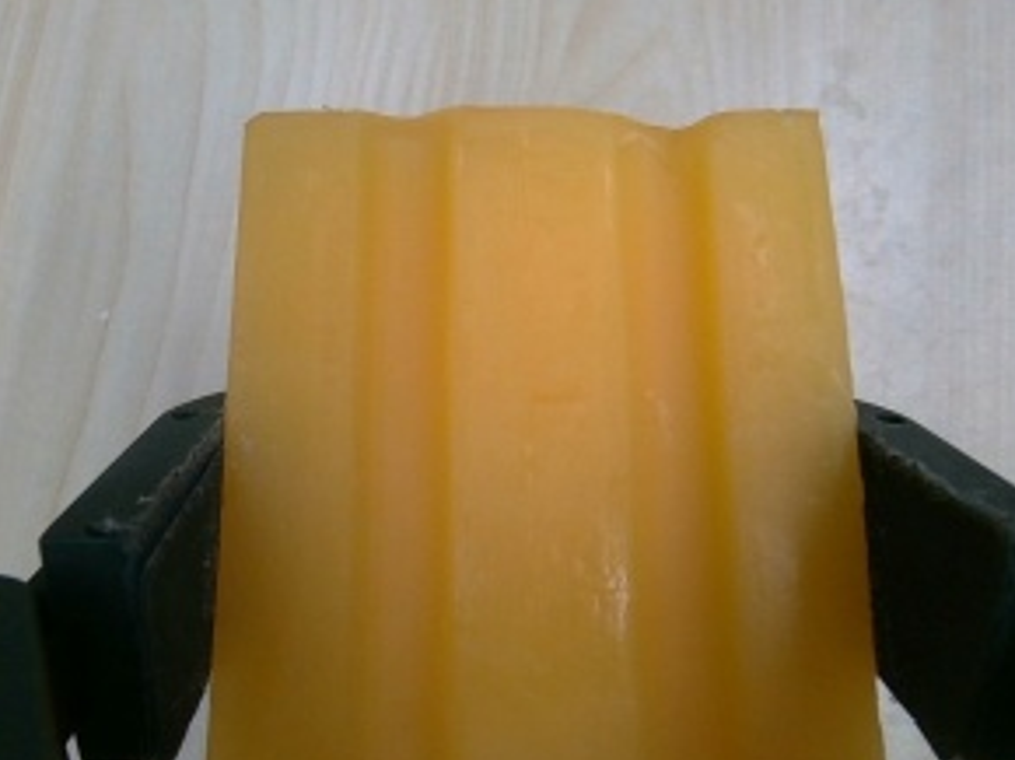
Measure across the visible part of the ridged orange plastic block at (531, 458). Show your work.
Physical size ≈ 6.6 cm
Endpoints: (229, 458), (855, 458)
Size in the image = 855 - 229 = 626 px
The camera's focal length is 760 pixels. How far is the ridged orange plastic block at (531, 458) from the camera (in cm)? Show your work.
Depth = focal length × physical size / size in the image = 760 × 6.6 / 626 = 8.0 cm
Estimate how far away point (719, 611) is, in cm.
7.7
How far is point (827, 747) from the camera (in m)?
0.074
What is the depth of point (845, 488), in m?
0.079
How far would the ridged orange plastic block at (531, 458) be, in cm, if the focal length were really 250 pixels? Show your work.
Depth = focal length × physical size / size in the image = 250 × 6.6 / 626 = 2.6 cm
